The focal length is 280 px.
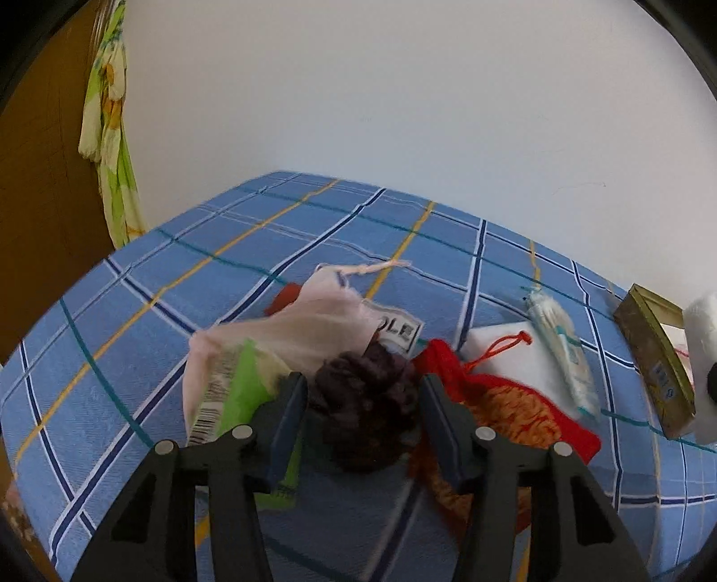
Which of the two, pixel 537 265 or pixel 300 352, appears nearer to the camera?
pixel 300 352

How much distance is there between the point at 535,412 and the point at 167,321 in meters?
0.242

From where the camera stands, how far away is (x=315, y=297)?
0.166 meters

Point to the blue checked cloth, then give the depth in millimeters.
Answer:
(148,323), 171 millimeters

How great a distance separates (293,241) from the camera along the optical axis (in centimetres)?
26.9

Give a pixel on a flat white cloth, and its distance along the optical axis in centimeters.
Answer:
(532, 371), 13.5 centimeters

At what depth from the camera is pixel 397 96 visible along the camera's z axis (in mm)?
302

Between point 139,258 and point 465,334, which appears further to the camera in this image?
point 139,258

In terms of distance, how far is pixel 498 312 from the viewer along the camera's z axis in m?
0.224

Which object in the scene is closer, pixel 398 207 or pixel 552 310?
pixel 552 310

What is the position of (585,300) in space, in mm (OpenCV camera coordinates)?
(280, -9, 261)

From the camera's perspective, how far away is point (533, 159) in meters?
0.279

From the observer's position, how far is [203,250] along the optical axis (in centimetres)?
24.7

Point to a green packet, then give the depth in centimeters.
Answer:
(237, 394), 9.4 centimeters

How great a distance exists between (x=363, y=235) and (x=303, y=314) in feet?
0.556

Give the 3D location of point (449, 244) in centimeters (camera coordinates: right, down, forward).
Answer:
(10.0, -7.2, 29.8)

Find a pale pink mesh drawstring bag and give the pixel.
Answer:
(287,323)

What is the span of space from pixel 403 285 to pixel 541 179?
268 millimetres

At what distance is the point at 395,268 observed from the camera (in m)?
0.252

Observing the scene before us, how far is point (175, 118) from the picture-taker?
456mm

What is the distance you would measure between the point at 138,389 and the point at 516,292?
332 mm
